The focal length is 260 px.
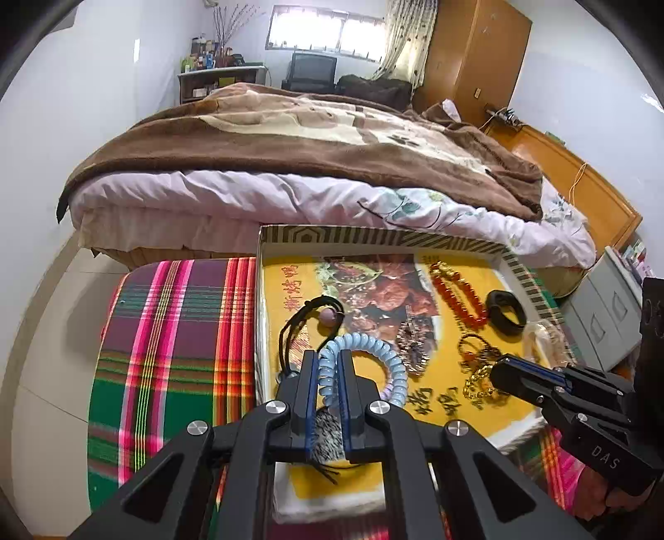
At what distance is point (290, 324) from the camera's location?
0.639 feet

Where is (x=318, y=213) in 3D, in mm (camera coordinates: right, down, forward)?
(-20, -144, 462)

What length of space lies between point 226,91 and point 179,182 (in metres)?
1.164

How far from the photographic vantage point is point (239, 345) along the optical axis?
18.6 centimetres

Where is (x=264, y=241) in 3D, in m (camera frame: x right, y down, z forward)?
(-0.061, -0.046, 0.234)

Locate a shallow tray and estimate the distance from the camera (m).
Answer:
(374, 237), 0.260 m

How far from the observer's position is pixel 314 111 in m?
0.795

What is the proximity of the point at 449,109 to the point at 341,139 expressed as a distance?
144.7cm

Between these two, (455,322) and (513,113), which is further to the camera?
(513,113)

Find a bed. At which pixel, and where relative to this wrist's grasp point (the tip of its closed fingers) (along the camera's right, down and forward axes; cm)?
(311, 158), offset (-3.9, -33.6, 39.5)

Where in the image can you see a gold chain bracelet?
[476, 378]

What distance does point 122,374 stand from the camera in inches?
5.68

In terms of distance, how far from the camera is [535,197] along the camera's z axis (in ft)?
2.611

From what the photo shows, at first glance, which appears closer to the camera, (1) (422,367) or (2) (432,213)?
(1) (422,367)

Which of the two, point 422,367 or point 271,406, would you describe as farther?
point 422,367

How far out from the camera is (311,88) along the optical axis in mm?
1833

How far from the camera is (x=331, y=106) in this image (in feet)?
3.760

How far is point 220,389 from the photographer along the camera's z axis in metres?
0.161

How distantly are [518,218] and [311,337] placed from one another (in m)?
0.842

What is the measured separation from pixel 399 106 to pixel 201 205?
2.242 m

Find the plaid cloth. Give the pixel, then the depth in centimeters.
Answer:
(166, 332), 17.8 centimeters

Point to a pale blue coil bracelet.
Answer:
[390, 362]
